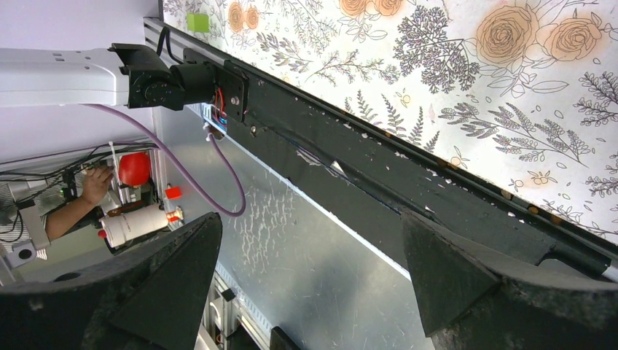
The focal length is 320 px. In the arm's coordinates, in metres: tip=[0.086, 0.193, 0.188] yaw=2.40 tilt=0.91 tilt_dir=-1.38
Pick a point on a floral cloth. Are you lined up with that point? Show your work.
Floral cloth: pixel (479, 78)
Spot straight below the gripper: (467, 142)
Offset right in the picture: about 0.001 m
Offset up in the picture: about 0.052 m
Picture right, in the arm's axes = (cos(yaw), sin(yaw)) = (cos(2.40), sin(2.40)) = (-0.737, 0.675)
Picture up, in the arm's axes = (-sin(yaw), cos(yaw)) = (-0.675, -0.737)
Move = offset right * picture right + offset up * picture up = 0.001 * (-0.737, 0.675) + 0.052 * (-0.675, -0.737) = (-0.036, -0.038) m
New position = tip + move = (0.086, 0.193) + (-0.036, -0.038) = (0.050, 0.155) m
Length of the move = sqrt((-0.036)^2 + (-0.038)^2) = 0.052 m
Lined up (within 0.02 m)? 0.052 >= 0.02, so no
